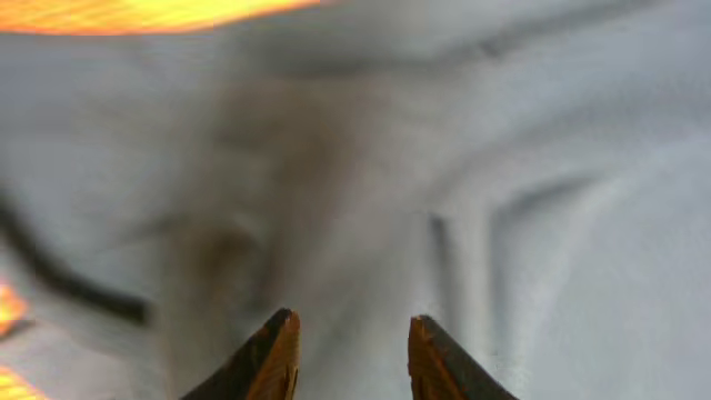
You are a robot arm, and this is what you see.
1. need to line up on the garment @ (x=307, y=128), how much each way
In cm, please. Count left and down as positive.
+2.4, -2.6
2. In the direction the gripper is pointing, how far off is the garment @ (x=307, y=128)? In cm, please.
10.5
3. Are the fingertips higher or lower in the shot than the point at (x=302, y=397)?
higher
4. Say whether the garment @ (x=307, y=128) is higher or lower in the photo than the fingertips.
higher
